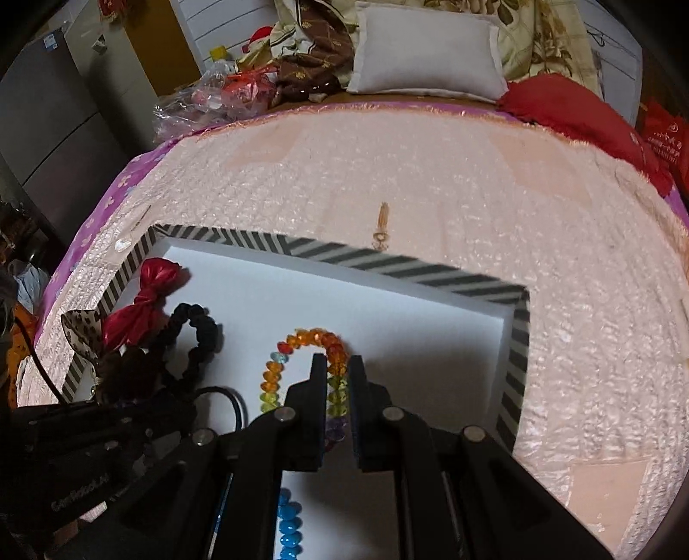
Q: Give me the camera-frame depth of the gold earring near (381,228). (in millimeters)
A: About 202 mm from the camera.
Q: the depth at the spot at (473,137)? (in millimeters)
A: 250 mm or so.
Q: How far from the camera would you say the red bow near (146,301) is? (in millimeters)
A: It's about 189 mm away.
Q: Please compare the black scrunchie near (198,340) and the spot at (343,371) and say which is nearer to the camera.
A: Pretty sure it's the spot at (343,371).
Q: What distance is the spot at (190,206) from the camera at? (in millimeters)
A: It's 301 mm away.
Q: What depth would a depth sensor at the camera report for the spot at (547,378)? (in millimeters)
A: Somewhere near 112 mm.
